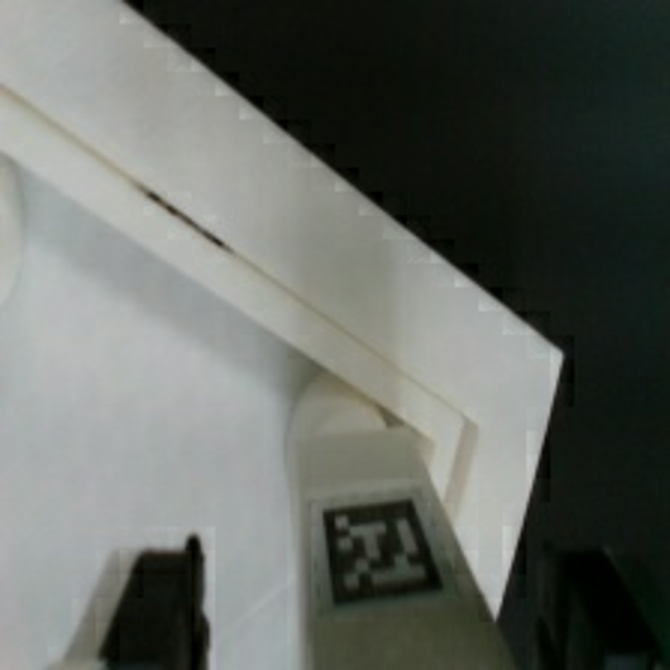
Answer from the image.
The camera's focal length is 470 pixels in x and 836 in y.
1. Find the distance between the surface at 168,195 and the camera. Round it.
0.11 m
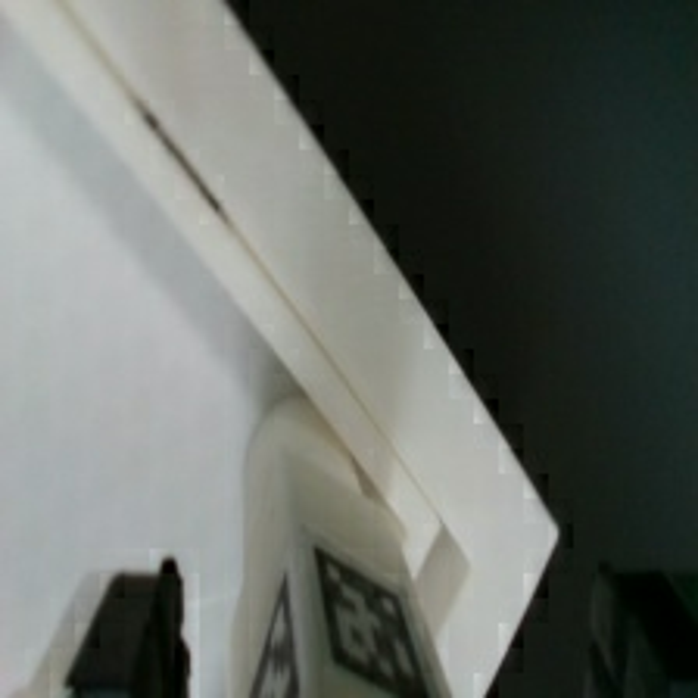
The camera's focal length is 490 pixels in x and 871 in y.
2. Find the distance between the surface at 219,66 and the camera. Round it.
0.11 m
